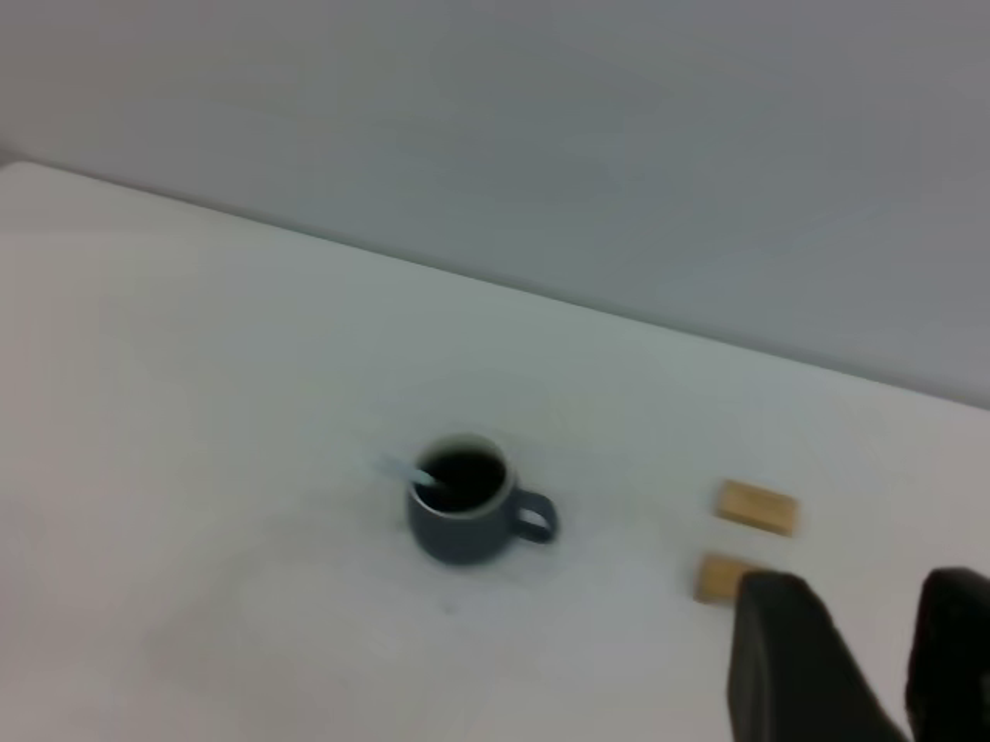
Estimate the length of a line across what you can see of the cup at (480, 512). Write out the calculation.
True size ≈ 10.0 cm
Opposite edges: (459, 436), (493, 555)
Size in pixels = √((493 - 459)² + (555 - 436)²) = 124 px
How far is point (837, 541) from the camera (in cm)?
75.3
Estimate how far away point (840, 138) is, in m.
0.671
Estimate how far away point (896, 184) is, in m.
0.683
